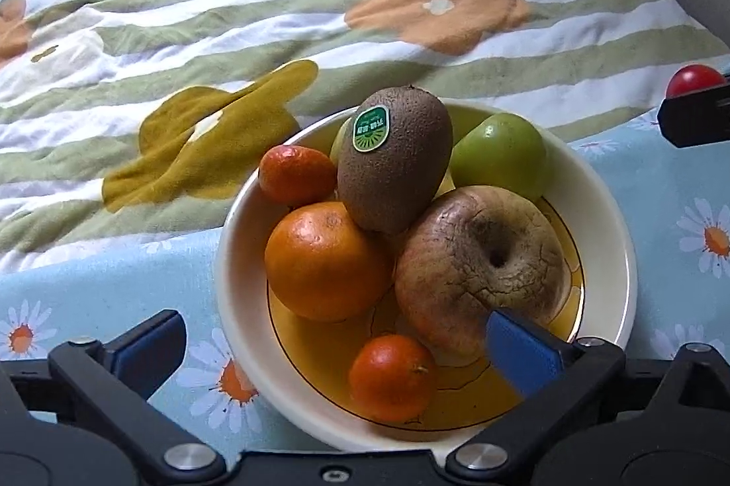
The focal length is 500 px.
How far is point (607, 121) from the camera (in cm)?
52.6
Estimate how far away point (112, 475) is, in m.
0.05
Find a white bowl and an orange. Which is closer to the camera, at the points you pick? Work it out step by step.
White bowl: at (576, 194), depth ≈ 23.8 cm
Orange: at (327, 268), depth ≈ 20.1 cm
Comparison: 20.1 < 23.8
Closer to the camera: orange
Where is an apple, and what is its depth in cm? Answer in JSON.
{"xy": [503, 152], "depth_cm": 23.0}
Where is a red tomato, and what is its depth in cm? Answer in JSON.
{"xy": [687, 77], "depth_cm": 14.1}
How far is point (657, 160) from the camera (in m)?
0.28
